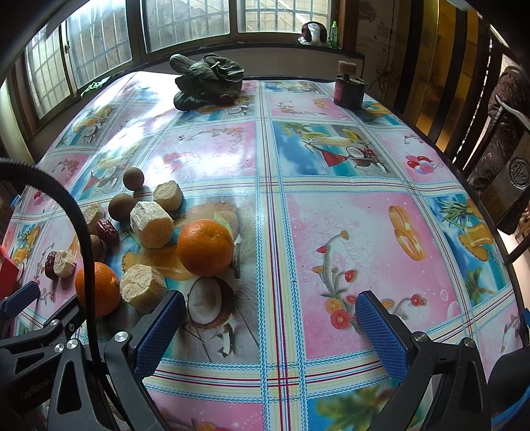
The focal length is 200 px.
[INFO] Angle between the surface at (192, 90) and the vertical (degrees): 18 deg
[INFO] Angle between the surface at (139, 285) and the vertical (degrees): 78 deg
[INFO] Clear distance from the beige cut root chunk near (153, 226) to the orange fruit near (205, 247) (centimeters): 2.1 centimeters
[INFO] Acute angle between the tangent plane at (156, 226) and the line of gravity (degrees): 22 deg
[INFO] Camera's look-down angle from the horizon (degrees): 50 deg
